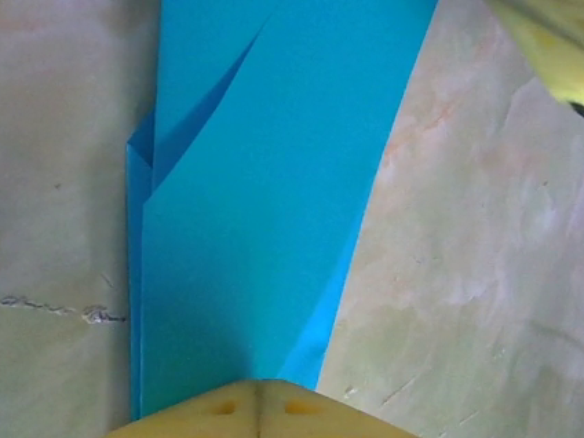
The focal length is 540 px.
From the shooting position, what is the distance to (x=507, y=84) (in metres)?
0.148

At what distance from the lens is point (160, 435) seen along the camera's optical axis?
0.233ft

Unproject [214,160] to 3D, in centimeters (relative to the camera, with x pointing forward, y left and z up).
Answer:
(7.7, 1.1, 0.8)

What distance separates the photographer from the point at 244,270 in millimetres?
85

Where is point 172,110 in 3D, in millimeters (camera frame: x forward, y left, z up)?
(71, 16, 14)

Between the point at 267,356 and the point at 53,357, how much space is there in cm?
3.7

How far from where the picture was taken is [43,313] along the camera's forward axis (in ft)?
0.215

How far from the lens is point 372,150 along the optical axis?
10.2 centimetres

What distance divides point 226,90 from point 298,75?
1.4 centimetres

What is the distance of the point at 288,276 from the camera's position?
0.092 meters

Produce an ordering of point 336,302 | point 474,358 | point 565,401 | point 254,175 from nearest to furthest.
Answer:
point 254,175, point 336,302, point 474,358, point 565,401

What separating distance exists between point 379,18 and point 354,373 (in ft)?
0.239

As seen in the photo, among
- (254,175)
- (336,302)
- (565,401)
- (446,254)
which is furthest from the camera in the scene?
(565,401)

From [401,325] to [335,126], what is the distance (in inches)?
2.30

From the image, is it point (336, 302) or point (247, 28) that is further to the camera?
point (336, 302)

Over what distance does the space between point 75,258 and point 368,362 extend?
7.6cm

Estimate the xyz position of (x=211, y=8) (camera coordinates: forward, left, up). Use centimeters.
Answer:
(7.1, 1.1, 2.8)

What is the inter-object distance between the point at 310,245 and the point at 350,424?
0.031 m

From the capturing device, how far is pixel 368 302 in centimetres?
11.8

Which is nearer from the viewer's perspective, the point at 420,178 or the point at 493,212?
the point at 420,178

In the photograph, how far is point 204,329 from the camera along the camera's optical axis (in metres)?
0.081

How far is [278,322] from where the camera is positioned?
93 mm

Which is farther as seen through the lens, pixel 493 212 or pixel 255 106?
pixel 493 212
